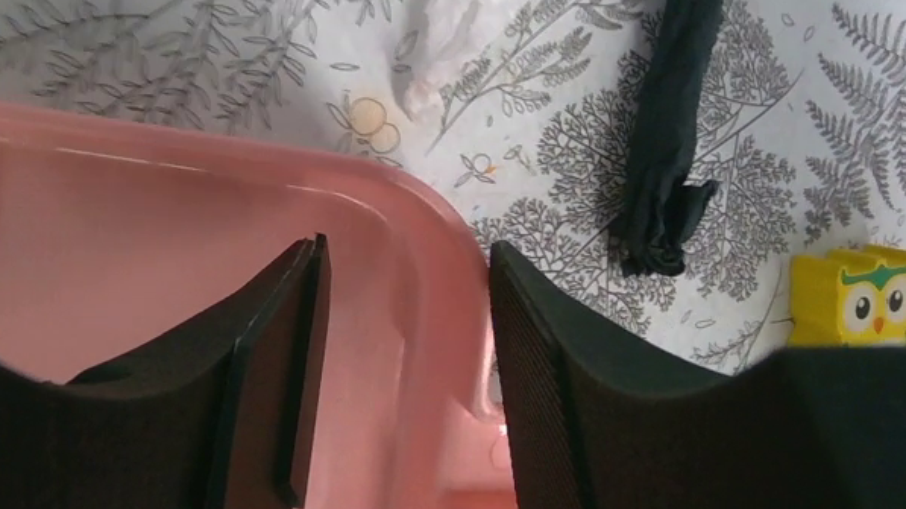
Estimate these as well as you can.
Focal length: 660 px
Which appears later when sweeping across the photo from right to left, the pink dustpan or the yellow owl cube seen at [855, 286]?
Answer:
the pink dustpan
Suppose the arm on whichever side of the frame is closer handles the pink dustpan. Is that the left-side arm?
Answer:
yes
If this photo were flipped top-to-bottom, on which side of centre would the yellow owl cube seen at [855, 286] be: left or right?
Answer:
right
